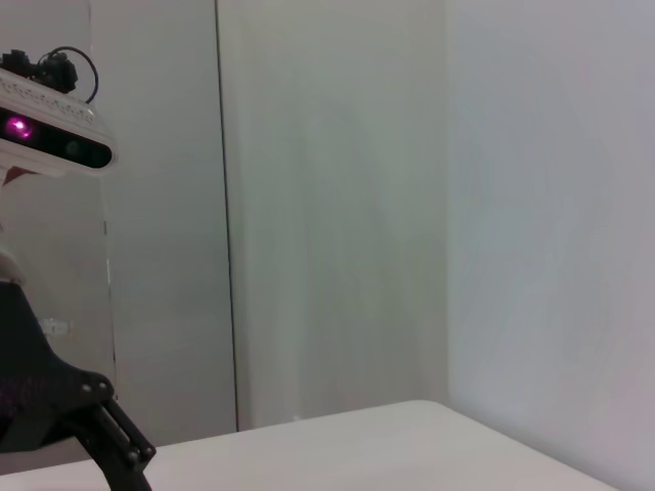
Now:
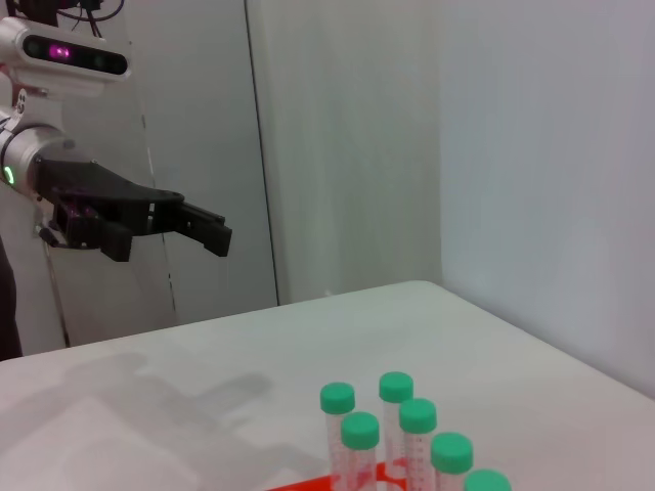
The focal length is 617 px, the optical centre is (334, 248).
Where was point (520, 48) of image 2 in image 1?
[553, 120]
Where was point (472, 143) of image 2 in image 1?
[491, 233]
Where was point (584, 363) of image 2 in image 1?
out of view
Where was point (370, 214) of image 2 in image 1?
[352, 325]
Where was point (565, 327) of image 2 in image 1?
[628, 461]
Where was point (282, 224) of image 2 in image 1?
[249, 339]
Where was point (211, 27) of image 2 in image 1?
[184, 133]
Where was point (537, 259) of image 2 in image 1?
[585, 371]
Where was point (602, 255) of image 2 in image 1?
out of view
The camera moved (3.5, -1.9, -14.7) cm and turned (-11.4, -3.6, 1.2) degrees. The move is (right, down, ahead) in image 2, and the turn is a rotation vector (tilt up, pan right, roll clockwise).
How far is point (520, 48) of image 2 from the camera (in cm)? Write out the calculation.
Same point in image 1: (553, 120)
Lens distortion: small
Corrected for the turn = (553, 120) rotated by (11.4, 3.6, -1.2) degrees = (610, -26)
Shift in x = 610 - 520 = 90 px
Pixels from centre = 610 - 334 = 276 px
Depth = (focal length · move right - pixels from centre · move ahead) / shift = (617 · 3.5 - 276 · (-14.7)) / 90 = (2159.5 - (-4057.2)) / 90 = 6216.7 / 90 = 69.1 cm
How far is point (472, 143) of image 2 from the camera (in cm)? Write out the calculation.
Same point in image 1: (491, 233)
Lens distortion: small
Corrected for the turn = (491, 233) rotated by (11.4, 3.6, -1.2) degrees = (536, 103)
Shift in x = 536 - 472 = 64 px
Pixels from centre = 536 - 334 = 202 px
Depth = (focal length · move right - pixels from centre · move ahead) / shift = (617 · 3.5 - 202 · (-14.7)) / 64 = (2159.5 - (-2969.4)) / 64 = 5128.9 / 64 = 80.1 cm
